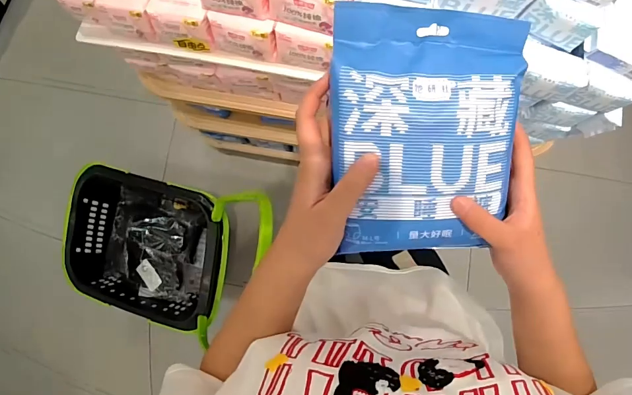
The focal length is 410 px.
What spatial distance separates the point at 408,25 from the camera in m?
0.27

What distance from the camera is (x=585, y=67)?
1.584 ft

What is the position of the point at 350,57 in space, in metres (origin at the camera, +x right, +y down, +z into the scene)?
(0.021, -0.100, 0.279)

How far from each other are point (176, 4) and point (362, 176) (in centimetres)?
40.4

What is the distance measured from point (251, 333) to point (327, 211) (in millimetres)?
144

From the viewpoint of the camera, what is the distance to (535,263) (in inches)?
11.77

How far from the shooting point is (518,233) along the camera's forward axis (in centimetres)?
29.3

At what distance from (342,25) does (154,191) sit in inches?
38.96

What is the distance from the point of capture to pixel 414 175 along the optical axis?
0.955 ft

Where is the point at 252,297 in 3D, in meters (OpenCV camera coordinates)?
(-0.059, 0.087, 0.350)

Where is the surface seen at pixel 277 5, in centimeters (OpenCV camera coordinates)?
(-6.0, -23.1, 46.4)

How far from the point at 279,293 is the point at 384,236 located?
10.1 centimetres

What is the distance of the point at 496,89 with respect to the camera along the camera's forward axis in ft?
0.86

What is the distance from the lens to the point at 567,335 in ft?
1.06

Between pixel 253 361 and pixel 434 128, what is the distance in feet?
0.80

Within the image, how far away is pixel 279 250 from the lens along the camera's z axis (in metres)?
0.33

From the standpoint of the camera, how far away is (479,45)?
10.74 inches
